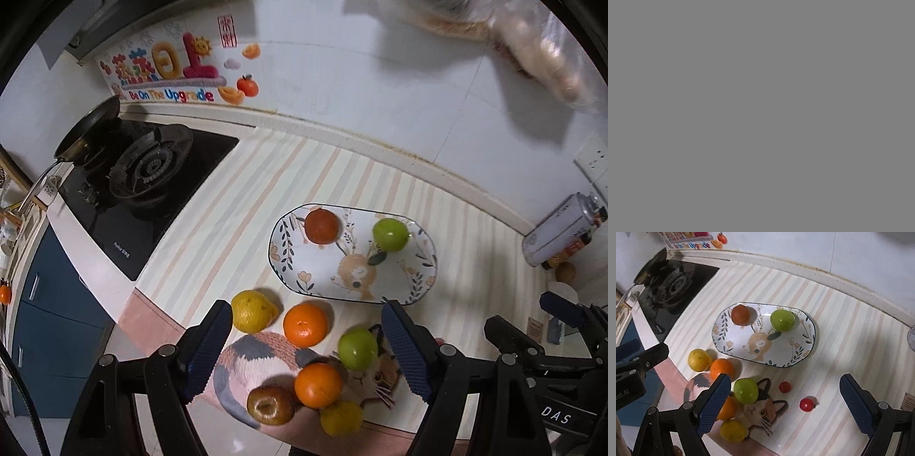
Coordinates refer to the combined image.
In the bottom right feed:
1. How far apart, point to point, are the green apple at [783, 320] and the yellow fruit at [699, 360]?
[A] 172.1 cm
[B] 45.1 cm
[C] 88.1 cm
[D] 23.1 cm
[D] 23.1 cm
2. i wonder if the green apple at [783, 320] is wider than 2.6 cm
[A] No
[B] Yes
[B] Yes
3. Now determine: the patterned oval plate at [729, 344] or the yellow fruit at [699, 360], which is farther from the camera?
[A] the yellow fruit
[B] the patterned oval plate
[B] the patterned oval plate
